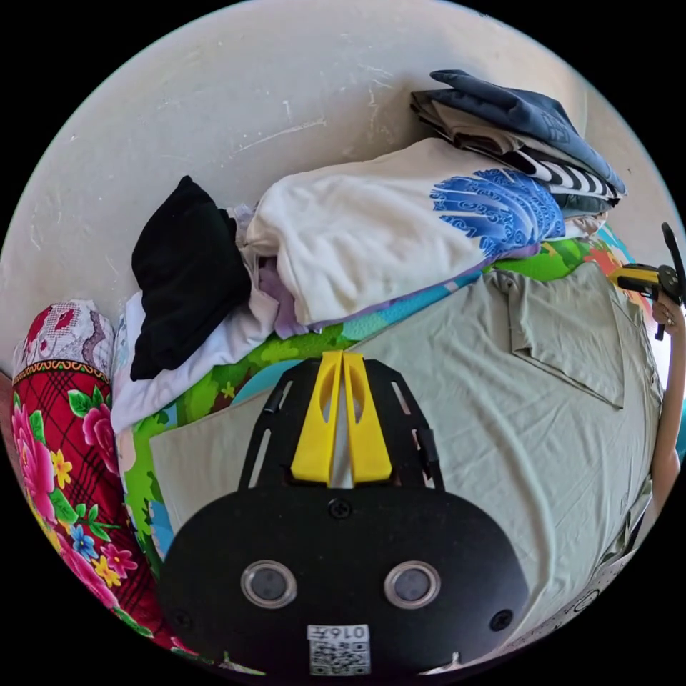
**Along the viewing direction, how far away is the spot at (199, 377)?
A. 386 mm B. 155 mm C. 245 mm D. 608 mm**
C. 245 mm

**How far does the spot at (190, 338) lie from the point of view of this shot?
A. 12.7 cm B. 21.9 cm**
B. 21.9 cm

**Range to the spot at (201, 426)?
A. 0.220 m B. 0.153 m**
A. 0.220 m

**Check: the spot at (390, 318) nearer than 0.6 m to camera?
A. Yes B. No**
A. Yes

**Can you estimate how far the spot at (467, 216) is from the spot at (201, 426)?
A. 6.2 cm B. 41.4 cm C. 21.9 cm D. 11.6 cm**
B. 41.4 cm

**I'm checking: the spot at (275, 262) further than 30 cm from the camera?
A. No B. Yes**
A. No

